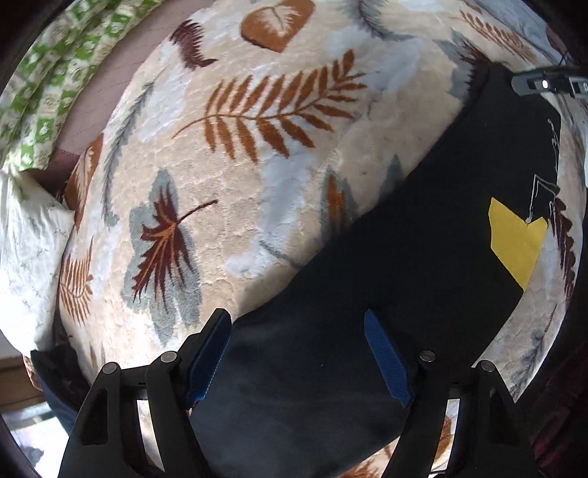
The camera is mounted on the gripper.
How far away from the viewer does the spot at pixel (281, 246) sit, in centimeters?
Around 17 centimeters.
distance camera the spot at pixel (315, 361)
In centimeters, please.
Maybe 15 centimeters.
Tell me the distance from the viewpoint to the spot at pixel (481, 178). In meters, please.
I'd estimate 0.12 meters.
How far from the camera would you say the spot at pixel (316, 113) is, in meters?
Looks like 0.17 meters.
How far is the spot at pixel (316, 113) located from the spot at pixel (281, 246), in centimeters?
12 centimeters
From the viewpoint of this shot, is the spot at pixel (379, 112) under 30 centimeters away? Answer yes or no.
yes
